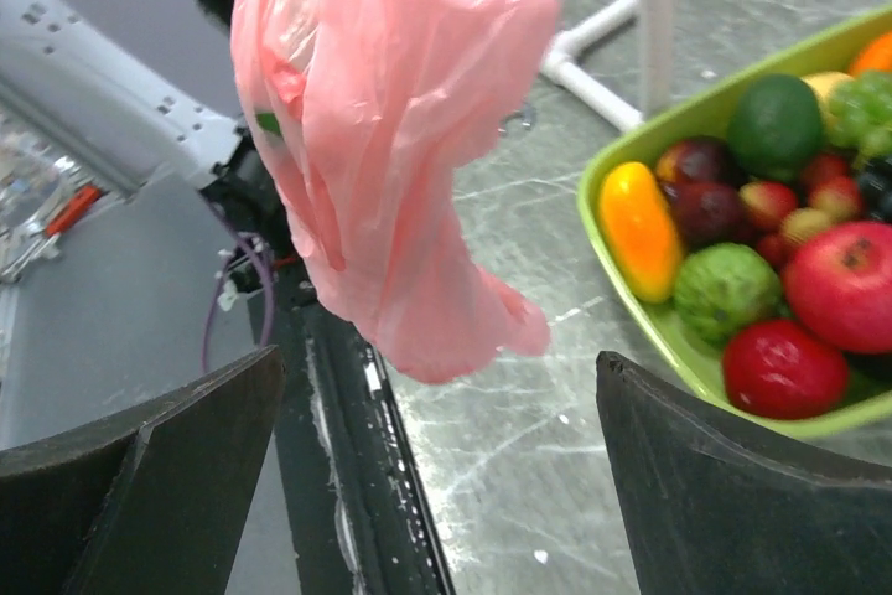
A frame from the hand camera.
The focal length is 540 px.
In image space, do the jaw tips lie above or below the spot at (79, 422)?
above
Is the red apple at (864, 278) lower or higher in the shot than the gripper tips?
higher
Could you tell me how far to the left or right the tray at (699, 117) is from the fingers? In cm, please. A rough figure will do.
right: 21cm
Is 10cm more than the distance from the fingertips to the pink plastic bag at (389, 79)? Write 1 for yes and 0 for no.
1
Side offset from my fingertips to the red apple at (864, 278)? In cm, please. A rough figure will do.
right: 24cm
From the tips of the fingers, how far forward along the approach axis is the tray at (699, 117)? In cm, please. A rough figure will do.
around 33cm
